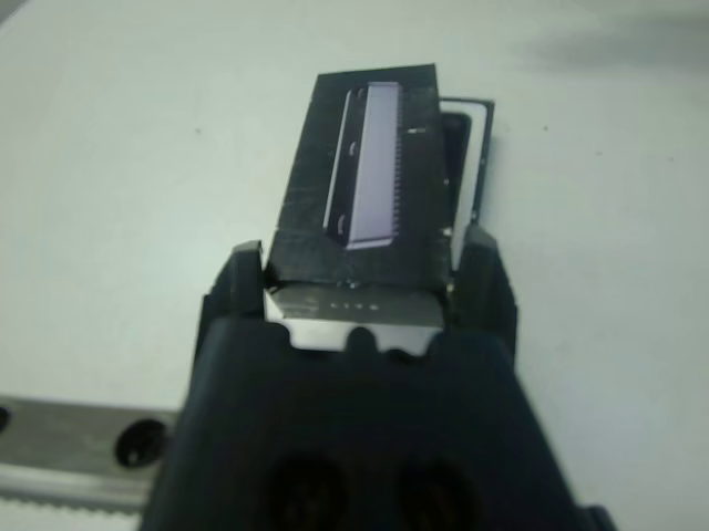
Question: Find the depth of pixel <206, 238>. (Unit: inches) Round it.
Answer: 8 inches

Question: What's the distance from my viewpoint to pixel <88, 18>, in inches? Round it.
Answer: 14 inches

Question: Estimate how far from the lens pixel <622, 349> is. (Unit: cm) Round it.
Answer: 14 centimetres

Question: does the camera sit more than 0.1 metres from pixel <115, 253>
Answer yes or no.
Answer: Yes

